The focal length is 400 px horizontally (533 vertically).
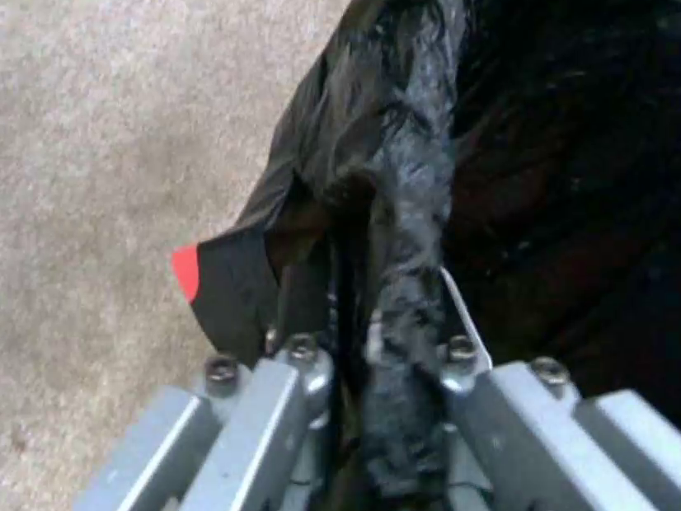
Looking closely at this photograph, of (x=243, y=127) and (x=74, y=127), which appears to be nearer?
(x=74, y=127)

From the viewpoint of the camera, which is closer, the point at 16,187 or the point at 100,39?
the point at 16,187

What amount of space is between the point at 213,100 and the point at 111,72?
0.080 meters

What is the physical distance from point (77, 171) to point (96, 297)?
0.237 feet

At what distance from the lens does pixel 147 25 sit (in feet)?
1.077

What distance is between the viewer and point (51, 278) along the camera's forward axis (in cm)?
26.8

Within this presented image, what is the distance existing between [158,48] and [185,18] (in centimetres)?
3.3

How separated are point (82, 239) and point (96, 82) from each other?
9.6 centimetres

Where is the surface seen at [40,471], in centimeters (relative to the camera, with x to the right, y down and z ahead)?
(-19.3, 10.4, 24.7)

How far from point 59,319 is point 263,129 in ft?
0.632

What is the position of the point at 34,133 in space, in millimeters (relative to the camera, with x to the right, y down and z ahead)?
(-221, -66, 279)

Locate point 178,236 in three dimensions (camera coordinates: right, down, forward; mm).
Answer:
(-126, -11, 309)

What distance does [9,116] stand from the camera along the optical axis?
27.4cm

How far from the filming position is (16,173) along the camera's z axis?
0.270 m

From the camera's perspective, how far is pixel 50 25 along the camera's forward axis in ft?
0.973

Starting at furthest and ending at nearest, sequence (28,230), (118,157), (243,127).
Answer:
1. (243,127)
2. (118,157)
3. (28,230)

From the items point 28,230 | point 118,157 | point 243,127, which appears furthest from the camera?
point 243,127

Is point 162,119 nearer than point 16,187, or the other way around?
point 16,187

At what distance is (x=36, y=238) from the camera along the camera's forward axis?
0.881 feet

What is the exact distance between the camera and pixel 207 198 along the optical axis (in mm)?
324

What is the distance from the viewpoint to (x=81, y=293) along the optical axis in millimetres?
274

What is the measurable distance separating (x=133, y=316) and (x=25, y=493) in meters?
0.103

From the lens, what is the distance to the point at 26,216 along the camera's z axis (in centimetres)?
26.8
